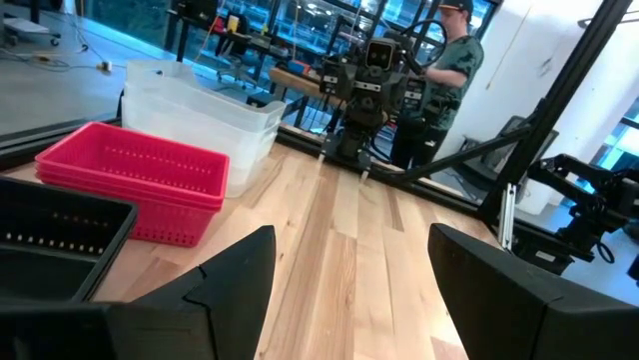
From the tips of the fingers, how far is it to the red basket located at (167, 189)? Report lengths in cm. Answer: roughly 23.6 centimetres
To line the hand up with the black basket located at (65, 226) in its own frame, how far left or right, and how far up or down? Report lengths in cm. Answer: Shift 21.6 centimetres left and 6.4 centimetres down.
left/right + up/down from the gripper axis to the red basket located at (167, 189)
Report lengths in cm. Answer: You'd move 15.1 centimetres left and 4.9 centimetres down.
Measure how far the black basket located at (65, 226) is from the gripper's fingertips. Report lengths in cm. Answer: It's 26.0 centimetres.
